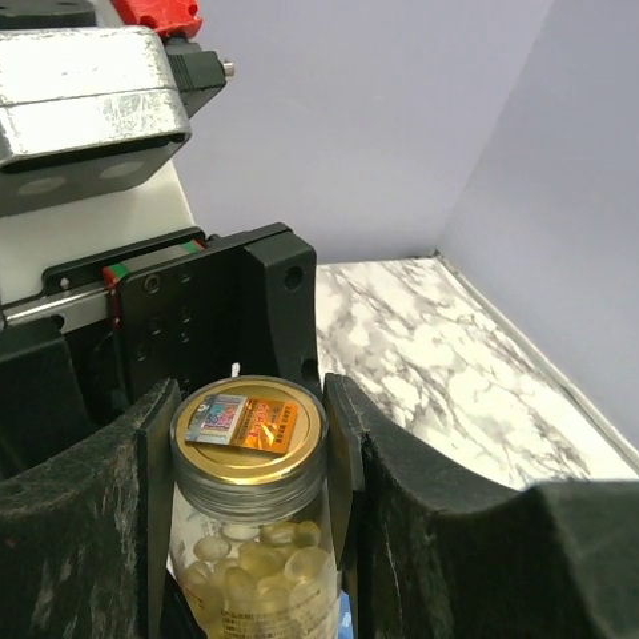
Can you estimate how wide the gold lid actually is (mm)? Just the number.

36

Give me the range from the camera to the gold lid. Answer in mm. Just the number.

119

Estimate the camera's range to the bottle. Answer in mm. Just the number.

124

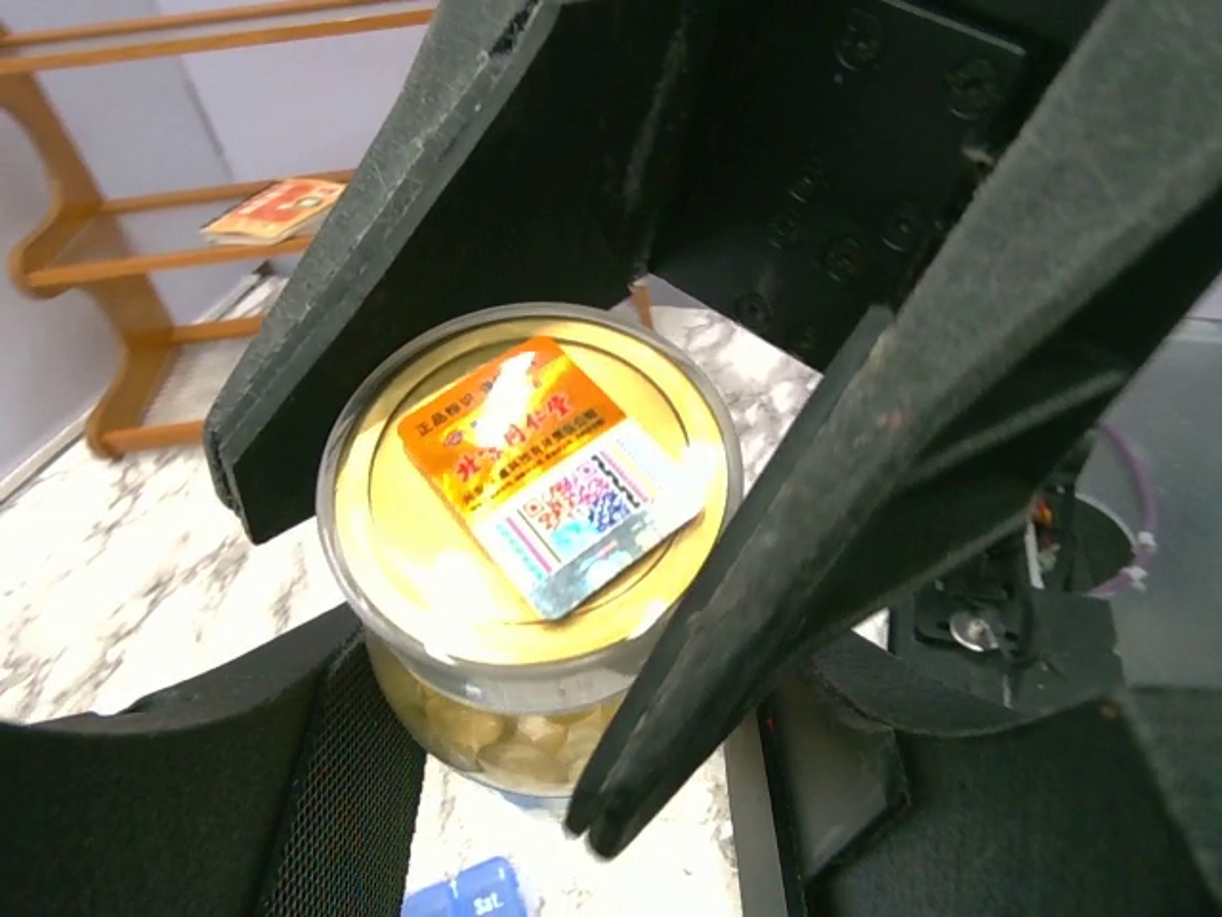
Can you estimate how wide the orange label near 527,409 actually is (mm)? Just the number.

17

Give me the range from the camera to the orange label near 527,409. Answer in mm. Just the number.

70

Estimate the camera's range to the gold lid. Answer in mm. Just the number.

66

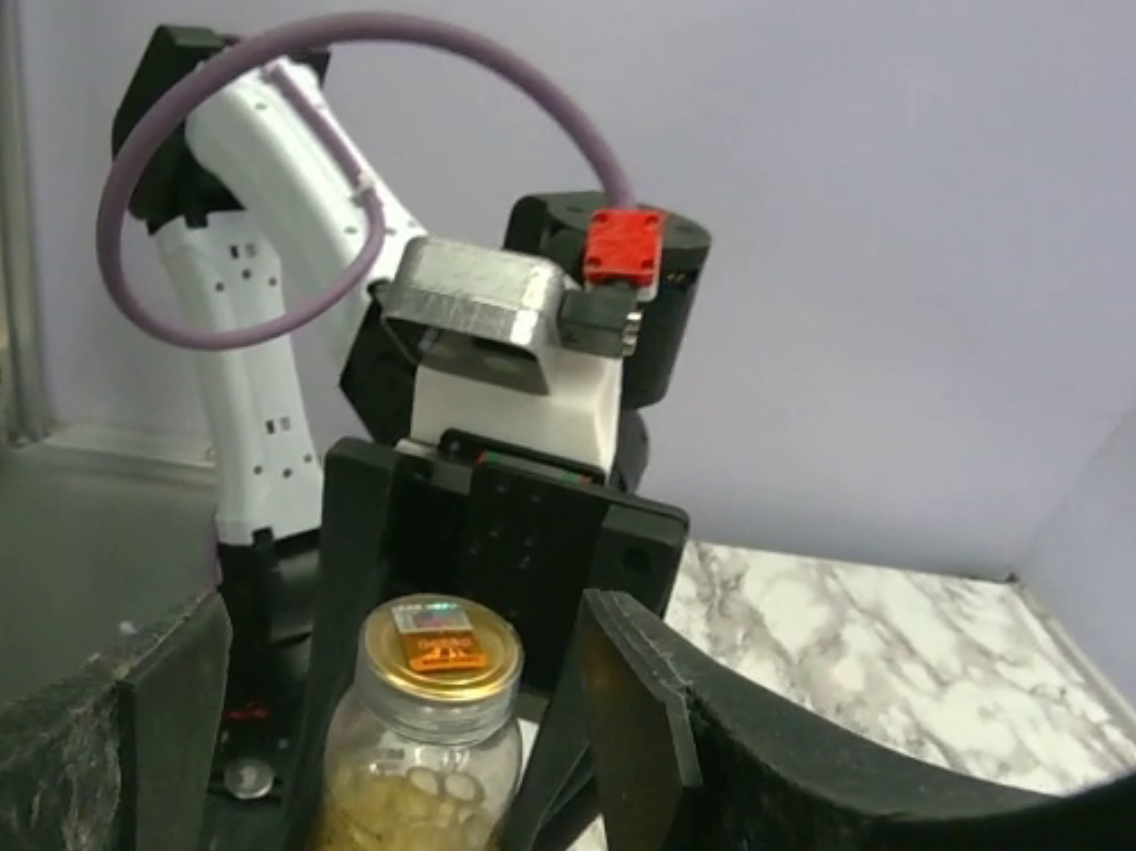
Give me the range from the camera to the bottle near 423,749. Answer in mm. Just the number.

205

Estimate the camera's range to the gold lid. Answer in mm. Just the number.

212

